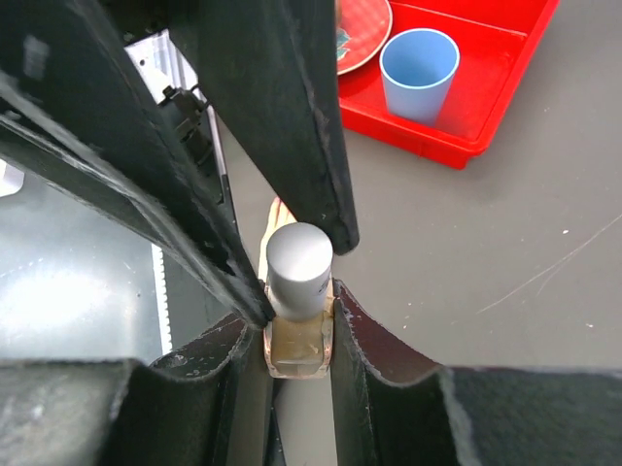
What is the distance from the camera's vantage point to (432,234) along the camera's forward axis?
49.1 centimetres

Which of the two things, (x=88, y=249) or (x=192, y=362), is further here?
(x=88, y=249)

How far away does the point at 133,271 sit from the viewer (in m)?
0.54

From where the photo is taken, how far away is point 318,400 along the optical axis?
445mm

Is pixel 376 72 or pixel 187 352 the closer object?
pixel 187 352

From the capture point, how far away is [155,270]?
538 mm

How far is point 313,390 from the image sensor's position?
1.473 feet

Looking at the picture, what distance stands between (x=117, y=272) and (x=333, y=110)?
55.8 centimetres

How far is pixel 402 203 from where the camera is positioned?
51.3 centimetres

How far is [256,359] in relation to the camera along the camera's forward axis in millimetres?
94

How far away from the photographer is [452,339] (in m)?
0.44

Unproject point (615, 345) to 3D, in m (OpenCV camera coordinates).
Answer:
(0.335, 0.120, 0.413)

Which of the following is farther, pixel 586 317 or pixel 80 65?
pixel 586 317

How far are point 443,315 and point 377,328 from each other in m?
0.39

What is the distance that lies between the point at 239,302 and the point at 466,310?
1.402 feet

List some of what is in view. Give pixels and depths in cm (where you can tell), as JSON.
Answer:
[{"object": "tray", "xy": [486, 107]}, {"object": "red plate", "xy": [362, 24], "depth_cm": 61.2}, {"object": "small polish bottle", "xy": [296, 342], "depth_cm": 10.9}, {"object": "blue cup", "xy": [420, 57], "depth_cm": 46.6}, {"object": "pale grey cap", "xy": [299, 264], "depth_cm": 8.4}]

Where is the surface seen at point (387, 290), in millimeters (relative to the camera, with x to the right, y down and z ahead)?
(95, 68, 476)

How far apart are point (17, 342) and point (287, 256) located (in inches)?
24.58
